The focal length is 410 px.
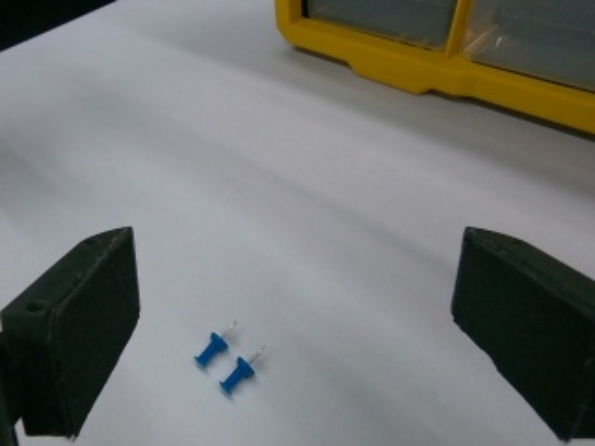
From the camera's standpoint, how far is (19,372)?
0.195 ft

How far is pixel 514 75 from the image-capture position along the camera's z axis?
0.241 metres

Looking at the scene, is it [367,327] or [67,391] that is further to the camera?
[367,327]

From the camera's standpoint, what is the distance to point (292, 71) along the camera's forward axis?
0.309 m

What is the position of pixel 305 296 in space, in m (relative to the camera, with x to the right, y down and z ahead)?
(0.003, 0.032, 0.180)

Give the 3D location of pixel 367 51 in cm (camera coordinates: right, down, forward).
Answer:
(4.6, -11.6, 27.8)

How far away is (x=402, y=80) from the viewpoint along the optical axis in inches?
10.83

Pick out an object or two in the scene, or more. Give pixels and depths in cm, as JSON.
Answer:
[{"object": "pins", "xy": [238, 374], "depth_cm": 15.6}]

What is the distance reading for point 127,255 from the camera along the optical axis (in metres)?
0.086

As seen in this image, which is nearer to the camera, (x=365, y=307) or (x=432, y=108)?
(x=365, y=307)

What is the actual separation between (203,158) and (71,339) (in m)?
0.194

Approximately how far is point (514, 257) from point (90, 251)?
0.281 ft

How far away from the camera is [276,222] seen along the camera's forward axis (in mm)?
209

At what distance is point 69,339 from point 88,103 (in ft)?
0.956

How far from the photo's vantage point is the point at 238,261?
19.4 cm

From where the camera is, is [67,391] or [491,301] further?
[491,301]

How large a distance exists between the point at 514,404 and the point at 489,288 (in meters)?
0.083

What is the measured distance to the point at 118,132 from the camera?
0.270 meters
